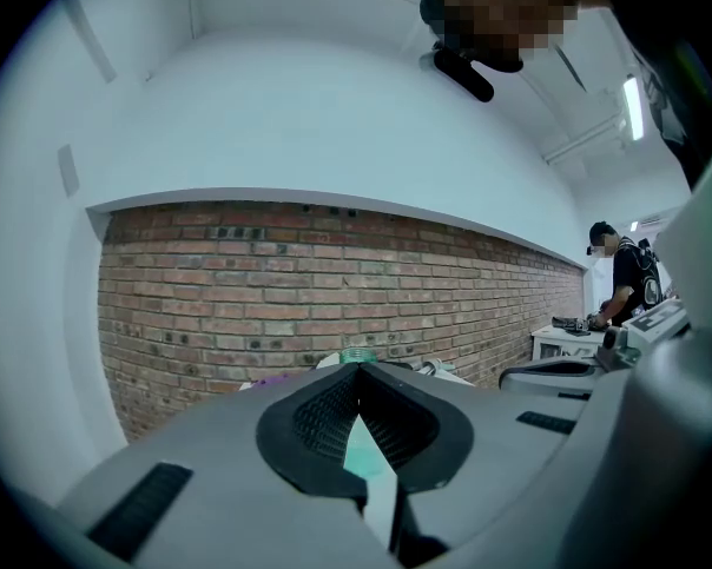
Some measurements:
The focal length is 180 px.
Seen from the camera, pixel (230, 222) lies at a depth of 58.9 cm.
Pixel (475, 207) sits 76.2 cm from the camera.
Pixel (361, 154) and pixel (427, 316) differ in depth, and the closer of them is pixel (361, 154).
